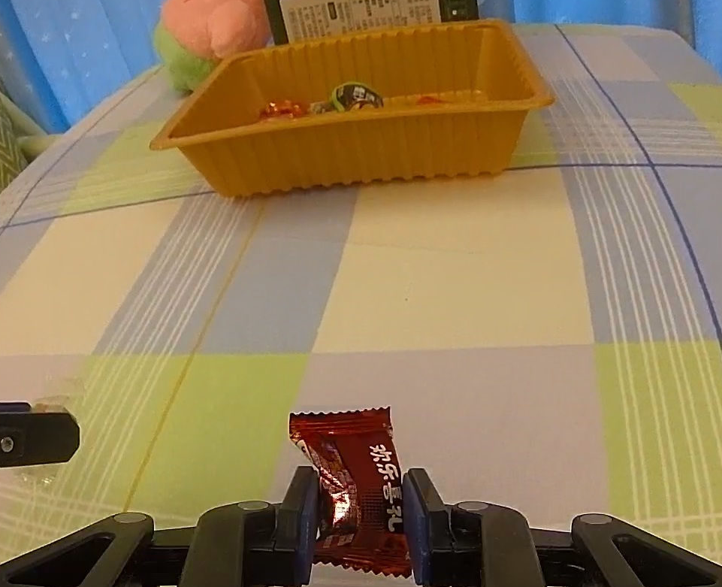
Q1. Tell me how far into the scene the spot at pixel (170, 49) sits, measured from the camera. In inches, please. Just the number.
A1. 23.8

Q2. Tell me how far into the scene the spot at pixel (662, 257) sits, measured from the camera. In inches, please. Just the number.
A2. 12.0

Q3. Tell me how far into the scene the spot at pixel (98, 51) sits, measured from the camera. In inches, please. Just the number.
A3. 46.0

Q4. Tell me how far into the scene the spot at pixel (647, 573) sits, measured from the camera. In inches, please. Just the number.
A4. 2.8

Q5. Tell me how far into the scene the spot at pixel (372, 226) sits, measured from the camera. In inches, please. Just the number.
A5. 14.7

